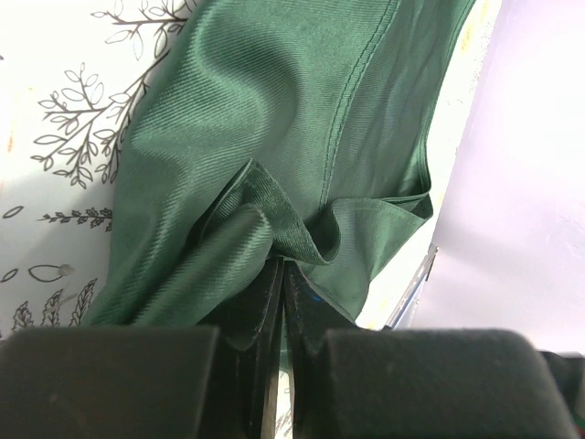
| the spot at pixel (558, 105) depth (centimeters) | 41.1 |
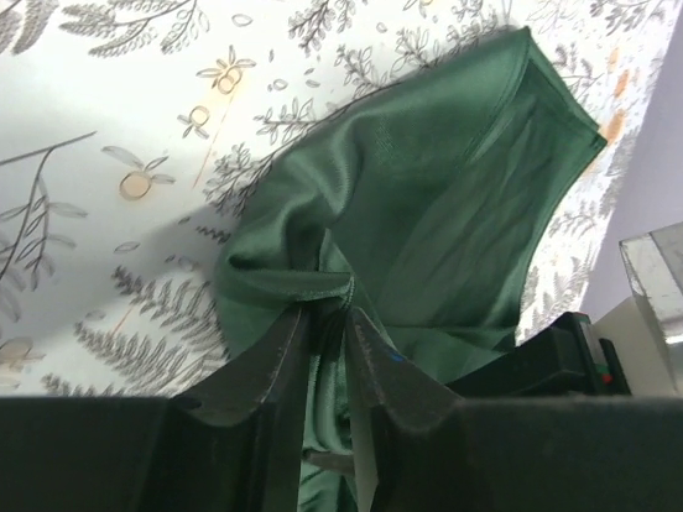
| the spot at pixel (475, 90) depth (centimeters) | 21.7 |
